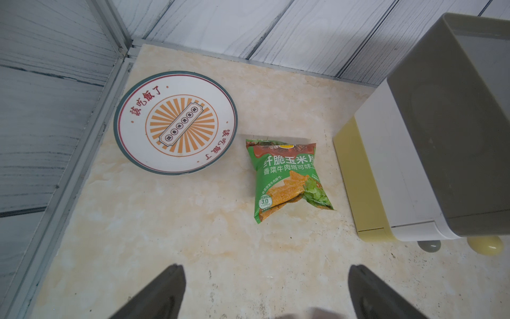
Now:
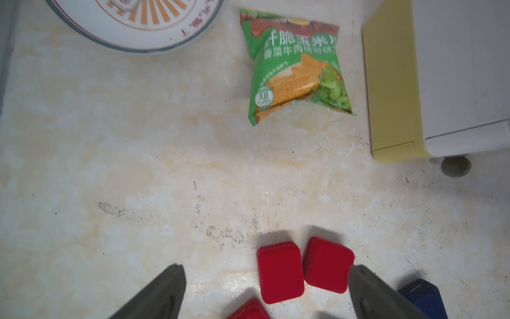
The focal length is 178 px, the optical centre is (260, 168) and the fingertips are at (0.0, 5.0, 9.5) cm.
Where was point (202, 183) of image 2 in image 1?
[216, 272]
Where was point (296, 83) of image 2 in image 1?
[288, 191]
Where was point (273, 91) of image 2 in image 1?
[272, 197]
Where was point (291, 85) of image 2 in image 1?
[284, 193]
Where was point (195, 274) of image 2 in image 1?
out of view
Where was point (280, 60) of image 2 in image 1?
[275, 175]
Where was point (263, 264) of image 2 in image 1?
out of view
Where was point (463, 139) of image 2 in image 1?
[413, 231]
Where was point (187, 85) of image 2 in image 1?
[207, 191]
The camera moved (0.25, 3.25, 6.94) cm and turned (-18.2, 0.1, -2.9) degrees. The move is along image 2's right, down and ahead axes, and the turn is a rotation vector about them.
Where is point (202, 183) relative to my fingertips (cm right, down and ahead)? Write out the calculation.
Match in image 1: (216, 272)
Lens distortion: small, but non-square pixels can throw off triangulation
Depth by eye ≈ 22.0 cm
Right of the camera ≈ -7.2 cm
Down from the camera ≈ 1.7 cm
From the fingertips = (right, down, depth) − fingertips = (-7.2, 1.7, 22.0) − (0.0, 5.0, 9.5) = (-7.2, -3.3, 12.5) cm
Between the fingers? no
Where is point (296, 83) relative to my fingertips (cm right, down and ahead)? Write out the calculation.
Match in image 1: (288, 191)
Lens distortion: small, but non-square pixels can throw off triangulation
Depth by eye ≈ 18.9 cm
Right of the camera ≈ 3.8 cm
Down from the camera ≈ -8.5 cm
From the fingertips = (right, down, depth) − fingertips = (3.8, -8.5, 18.9) − (0.0, 5.0, 9.5) = (3.8, -13.5, 9.4) cm
Between the fingers? no
